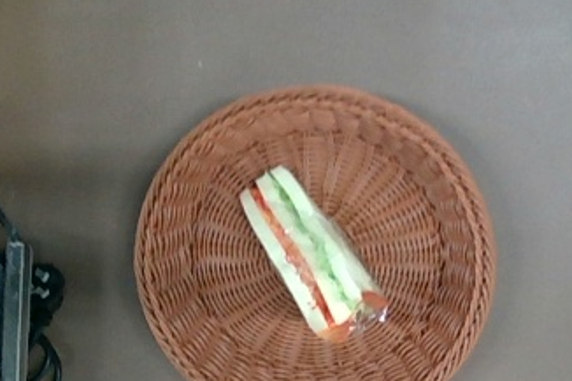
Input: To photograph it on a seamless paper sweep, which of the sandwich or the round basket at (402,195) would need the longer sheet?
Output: the round basket
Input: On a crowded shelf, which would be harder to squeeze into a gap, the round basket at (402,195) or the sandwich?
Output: the round basket
